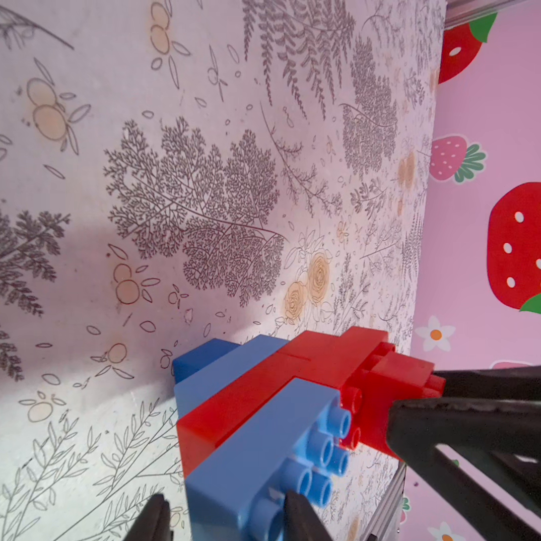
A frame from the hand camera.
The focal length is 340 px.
Input: How far is the stepped red-and-blue plastic lego heart at (242, 399) from my fingertips (centimetres)?
Output: 3.4 centimeters
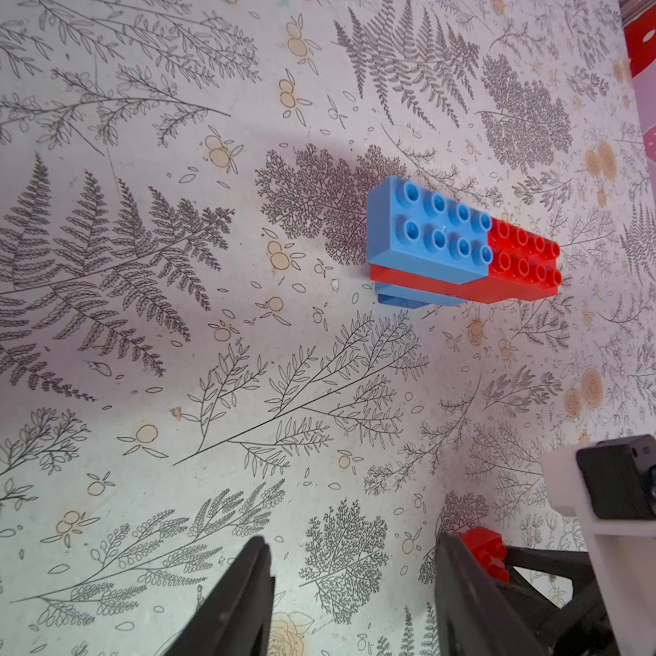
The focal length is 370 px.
Input: How far is the joined bricks at (461, 244) from my fingertips (centimetres)?
Output: 13.6 centimeters
